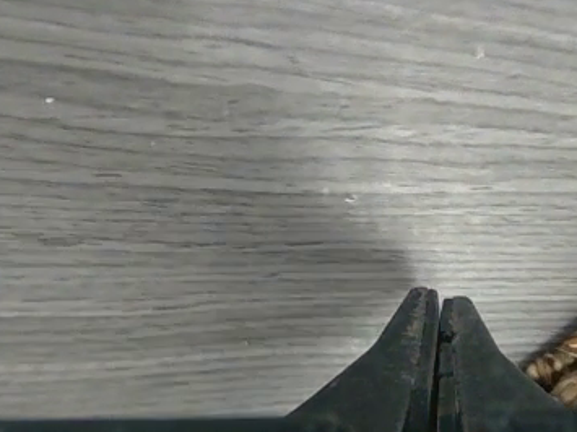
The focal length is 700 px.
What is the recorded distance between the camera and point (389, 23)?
142 millimetres

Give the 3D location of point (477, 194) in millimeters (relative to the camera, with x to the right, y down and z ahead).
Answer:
(43, -5, 156)

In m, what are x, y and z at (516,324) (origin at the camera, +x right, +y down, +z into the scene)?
(0.056, 0.027, 0.167)

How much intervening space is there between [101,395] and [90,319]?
1.6cm

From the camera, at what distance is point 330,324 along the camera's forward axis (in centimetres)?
15.5

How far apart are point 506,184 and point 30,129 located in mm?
97

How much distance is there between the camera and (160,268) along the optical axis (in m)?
0.14

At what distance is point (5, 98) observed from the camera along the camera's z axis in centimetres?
13.0

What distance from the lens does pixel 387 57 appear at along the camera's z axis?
0.470 feet

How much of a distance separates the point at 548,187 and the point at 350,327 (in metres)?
0.06

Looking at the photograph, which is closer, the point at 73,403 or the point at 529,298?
the point at 73,403

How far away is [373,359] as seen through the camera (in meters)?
0.10

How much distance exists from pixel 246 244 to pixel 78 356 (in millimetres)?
37

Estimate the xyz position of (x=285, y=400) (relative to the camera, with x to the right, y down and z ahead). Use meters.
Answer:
(0.000, 0.040, 0.157)

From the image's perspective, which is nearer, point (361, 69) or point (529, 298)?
point (361, 69)

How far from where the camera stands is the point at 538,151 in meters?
0.16

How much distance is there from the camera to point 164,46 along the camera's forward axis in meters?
0.13

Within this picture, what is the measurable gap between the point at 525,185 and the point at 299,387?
2.72 inches

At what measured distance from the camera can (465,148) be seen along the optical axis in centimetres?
15.2

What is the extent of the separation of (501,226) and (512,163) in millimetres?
15

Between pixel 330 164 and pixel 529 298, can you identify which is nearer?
pixel 330 164
